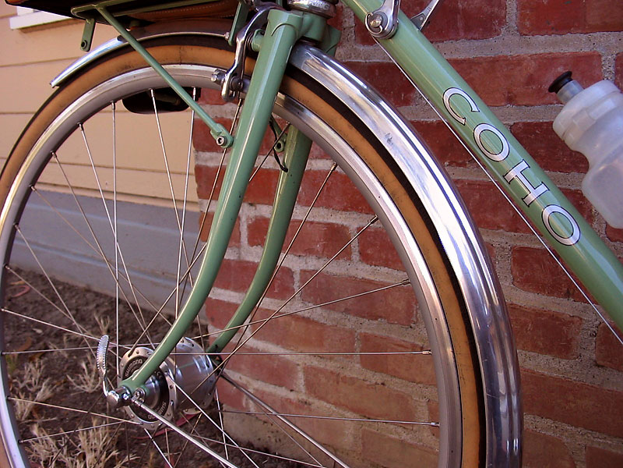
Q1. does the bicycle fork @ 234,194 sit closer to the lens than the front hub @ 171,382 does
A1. Yep

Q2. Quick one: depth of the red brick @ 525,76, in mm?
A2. Roughly 946 mm from the viewpoint.

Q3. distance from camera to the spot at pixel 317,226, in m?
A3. Depth: 1.149 m.

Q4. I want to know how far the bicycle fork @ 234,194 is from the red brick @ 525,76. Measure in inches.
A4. About 14.1 in.

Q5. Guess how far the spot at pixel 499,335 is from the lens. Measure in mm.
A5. 734 mm or so.

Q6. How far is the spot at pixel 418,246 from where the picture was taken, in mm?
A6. Close to 755 mm.

